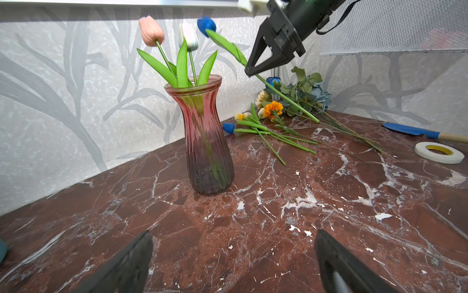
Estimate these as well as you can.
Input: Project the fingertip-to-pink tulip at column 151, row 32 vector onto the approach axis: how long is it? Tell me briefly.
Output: Around 24.8 cm forward.
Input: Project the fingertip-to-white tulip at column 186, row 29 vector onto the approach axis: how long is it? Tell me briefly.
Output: Around 28.2 cm forward.
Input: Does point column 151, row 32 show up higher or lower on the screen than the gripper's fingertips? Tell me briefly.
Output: Point column 151, row 32 is higher in the 2D image.
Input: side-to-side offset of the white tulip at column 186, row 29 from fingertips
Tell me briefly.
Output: 7.8 cm to the left.
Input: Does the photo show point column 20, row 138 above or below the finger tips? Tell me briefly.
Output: Point column 20, row 138 appears above the finger tips in the photo.
